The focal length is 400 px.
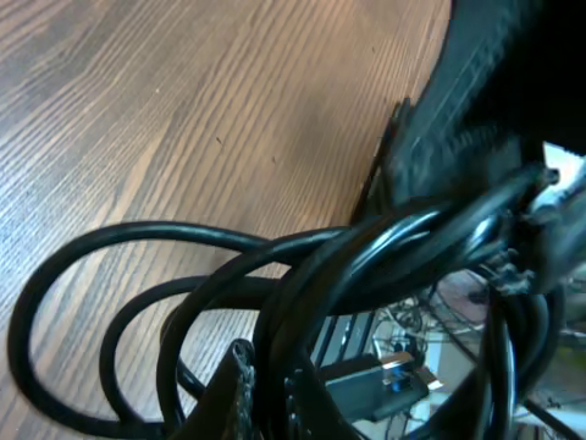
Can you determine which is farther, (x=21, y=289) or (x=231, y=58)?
(x=231, y=58)

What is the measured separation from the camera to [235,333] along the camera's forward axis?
0.322 meters

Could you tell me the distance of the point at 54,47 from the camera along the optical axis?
286 millimetres

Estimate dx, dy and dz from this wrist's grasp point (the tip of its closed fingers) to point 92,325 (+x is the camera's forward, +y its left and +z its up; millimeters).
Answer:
(168, 132, -38)

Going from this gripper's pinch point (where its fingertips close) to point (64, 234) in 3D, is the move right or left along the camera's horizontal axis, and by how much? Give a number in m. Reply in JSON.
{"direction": "left", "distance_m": 0.152}

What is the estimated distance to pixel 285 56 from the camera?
1.388 ft

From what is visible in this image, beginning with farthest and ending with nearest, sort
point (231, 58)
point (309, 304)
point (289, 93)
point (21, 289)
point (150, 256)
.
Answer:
point (289, 93) → point (231, 58) → point (150, 256) → point (21, 289) → point (309, 304)

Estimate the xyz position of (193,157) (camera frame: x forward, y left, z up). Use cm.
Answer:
(33.5, 8.5, 5.3)

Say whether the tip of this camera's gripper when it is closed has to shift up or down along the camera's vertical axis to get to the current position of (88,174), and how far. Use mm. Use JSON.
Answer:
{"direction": "up", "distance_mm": 67}

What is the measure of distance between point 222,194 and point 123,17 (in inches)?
6.65

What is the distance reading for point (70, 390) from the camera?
24.7 cm

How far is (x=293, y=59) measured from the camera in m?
0.430

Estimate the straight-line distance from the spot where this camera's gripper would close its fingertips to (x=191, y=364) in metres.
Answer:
0.226

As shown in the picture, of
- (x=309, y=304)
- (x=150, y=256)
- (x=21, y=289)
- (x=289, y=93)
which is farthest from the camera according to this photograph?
(x=289, y=93)

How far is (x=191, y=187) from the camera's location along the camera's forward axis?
0.327 m

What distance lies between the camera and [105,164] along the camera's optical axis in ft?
0.954

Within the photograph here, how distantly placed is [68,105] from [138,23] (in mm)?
101

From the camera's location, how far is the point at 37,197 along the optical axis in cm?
25.9

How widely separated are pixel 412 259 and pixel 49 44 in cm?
31.6

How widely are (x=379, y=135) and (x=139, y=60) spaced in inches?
11.19

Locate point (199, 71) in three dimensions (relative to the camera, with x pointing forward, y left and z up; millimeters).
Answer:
(356, 85, 135)

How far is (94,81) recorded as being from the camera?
299 mm

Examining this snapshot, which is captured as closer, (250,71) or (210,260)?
(210,260)

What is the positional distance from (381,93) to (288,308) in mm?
468

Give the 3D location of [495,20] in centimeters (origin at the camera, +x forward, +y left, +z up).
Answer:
(10.2, -5.1, 5.0)

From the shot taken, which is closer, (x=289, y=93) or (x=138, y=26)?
(x=138, y=26)

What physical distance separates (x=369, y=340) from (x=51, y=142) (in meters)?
0.316
